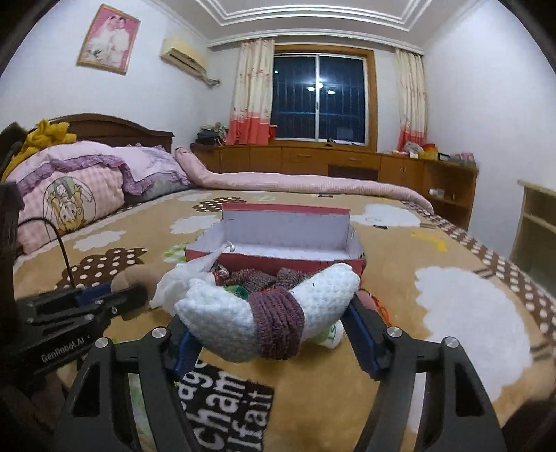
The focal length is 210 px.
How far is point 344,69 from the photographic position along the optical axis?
2246 millimetres

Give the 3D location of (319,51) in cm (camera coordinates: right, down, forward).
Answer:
(58.2, -254.2, 214.0)

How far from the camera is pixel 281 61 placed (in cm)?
233.9

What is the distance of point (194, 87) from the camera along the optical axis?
2.169 meters

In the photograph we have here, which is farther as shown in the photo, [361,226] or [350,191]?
[350,191]

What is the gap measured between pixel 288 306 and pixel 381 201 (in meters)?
1.049

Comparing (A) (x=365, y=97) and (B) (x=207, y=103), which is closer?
(A) (x=365, y=97)

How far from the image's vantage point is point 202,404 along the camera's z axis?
0.429 feet

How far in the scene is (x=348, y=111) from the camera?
249.0 cm

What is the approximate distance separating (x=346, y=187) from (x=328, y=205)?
0.325 metres

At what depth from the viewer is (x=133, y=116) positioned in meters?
1.388

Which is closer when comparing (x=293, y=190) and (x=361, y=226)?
(x=361, y=226)

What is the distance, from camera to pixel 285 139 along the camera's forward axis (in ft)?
9.065

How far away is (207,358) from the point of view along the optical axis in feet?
0.601

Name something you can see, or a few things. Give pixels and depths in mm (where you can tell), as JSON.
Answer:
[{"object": "maroon band", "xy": [267, 312]}, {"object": "tan patterned blanket", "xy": [451, 312], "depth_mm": 216}]

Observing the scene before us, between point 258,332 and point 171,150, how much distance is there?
2469 mm

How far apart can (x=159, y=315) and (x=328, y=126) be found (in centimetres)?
296.1

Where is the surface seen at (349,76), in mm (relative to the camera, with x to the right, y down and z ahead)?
(1004, -2202, 2284)
